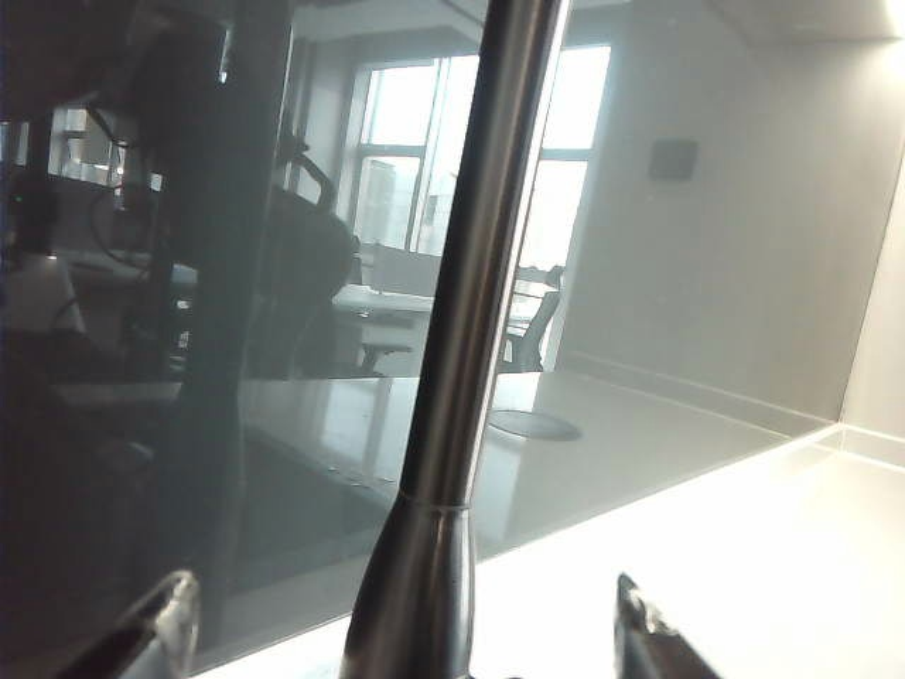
Gripper-view vertical move to the pipe near 410,630: Down
